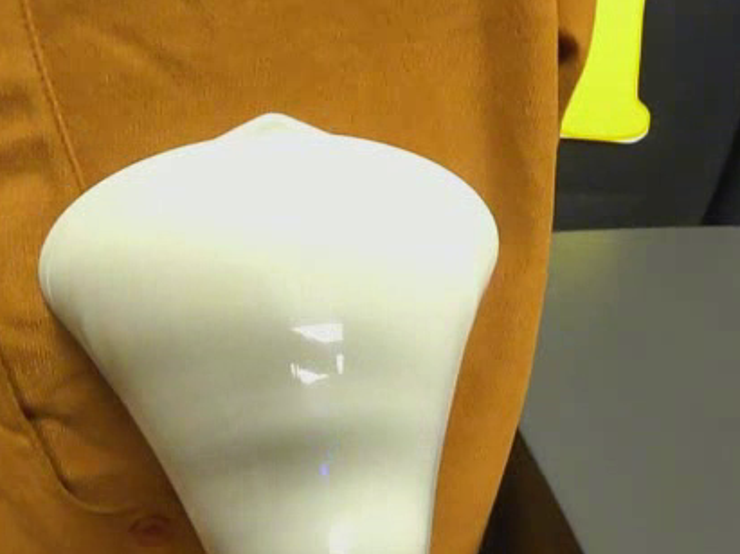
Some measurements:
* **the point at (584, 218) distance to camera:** 30.9 in
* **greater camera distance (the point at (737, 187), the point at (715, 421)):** The point at (737, 187)
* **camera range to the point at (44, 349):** 5.2 in
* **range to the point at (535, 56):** 5.2 in
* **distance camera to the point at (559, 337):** 9.7 in
